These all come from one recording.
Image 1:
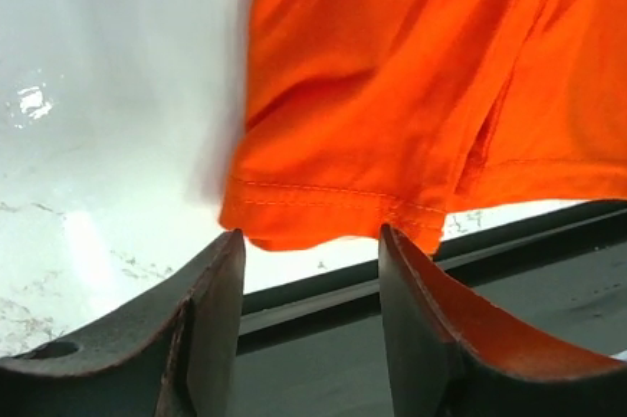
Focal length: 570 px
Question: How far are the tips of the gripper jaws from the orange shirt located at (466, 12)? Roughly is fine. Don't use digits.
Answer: Nine centimetres

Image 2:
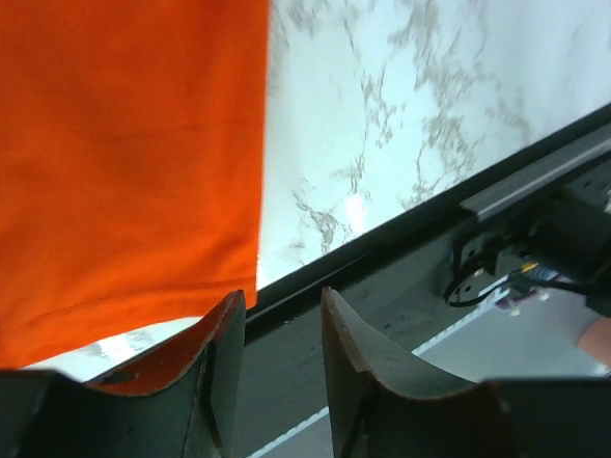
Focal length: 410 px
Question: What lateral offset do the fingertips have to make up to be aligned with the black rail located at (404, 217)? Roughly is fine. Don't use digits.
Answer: Nine centimetres to the right

